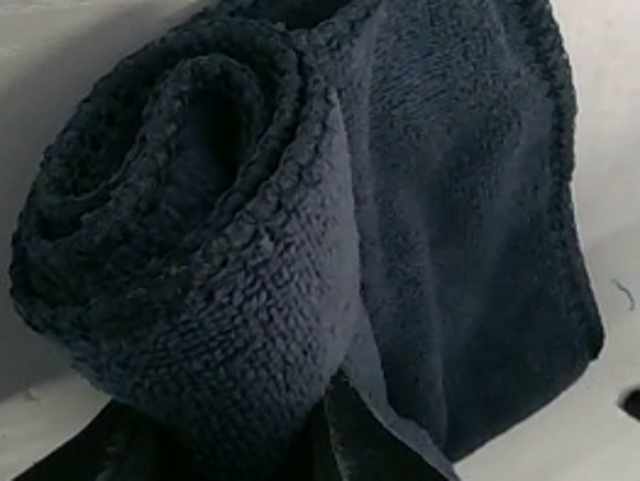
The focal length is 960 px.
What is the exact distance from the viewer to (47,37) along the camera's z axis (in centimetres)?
12.1

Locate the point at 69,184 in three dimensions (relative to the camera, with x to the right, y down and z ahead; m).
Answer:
(-0.032, -0.007, 0.122)

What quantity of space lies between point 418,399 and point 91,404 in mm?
72

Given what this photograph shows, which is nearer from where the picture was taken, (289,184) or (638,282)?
(289,184)

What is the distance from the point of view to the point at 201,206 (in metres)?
0.12

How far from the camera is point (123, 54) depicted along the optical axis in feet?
0.43

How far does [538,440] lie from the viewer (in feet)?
0.95

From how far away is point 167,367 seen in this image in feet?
0.37

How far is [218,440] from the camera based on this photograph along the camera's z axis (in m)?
0.12

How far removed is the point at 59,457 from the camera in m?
0.10

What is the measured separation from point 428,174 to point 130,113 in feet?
0.21

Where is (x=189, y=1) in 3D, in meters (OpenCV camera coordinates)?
(-0.018, -0.034, 0.132)

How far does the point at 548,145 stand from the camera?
19.2cm

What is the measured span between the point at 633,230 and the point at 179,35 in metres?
0.17

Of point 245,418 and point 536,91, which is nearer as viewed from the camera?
point 245,418

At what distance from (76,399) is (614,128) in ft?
0.46

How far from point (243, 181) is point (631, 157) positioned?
15.0cm

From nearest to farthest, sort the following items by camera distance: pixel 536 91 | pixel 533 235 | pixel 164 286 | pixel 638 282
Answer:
pixel 164 286, pixel 536 91, pixel 533 235, pixel 638 282

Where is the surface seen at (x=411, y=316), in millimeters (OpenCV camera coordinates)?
(18, 14, 186)

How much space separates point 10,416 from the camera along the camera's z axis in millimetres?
149

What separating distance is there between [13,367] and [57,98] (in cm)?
4.4

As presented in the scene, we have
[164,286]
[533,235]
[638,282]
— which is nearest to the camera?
[164,286]
